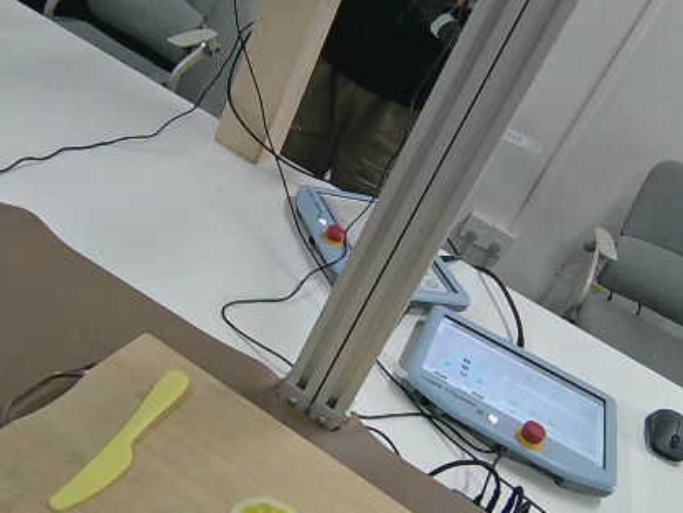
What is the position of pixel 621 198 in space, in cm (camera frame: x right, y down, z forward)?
(88.1, -18.2, 242.2)

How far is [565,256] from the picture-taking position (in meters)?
2.544

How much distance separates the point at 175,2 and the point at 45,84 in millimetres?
1183

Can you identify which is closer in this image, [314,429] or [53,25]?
[314,429]

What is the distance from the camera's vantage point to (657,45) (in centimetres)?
223.6

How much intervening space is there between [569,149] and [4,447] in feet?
7.121

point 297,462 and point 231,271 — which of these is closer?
point 297,462

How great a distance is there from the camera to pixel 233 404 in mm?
655

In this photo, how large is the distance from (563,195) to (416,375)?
1.672 m

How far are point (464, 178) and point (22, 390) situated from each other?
1.258 ft

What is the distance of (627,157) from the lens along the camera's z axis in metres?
2.375

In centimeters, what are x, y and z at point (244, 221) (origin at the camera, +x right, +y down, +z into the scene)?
(-14.8, -5.3, 117.0)

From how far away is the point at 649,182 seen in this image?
2.205 m

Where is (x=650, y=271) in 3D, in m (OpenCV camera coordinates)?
(0.896, 0.044, 2.226)

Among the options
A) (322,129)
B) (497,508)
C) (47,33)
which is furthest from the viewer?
(322,129)

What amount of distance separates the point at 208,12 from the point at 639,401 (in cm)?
176.2

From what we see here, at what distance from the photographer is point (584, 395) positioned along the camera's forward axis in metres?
1.088

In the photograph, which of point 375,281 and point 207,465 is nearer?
point 207,465

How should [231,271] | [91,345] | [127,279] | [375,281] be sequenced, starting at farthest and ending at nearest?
1. [231,271]
2. [127,279]
3. [91,345]
4. [375,281]

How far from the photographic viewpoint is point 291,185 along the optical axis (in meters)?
1.343

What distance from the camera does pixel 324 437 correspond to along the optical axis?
67.8 centimetres

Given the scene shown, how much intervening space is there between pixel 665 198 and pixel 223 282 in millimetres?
1628

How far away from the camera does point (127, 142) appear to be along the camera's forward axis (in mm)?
1230
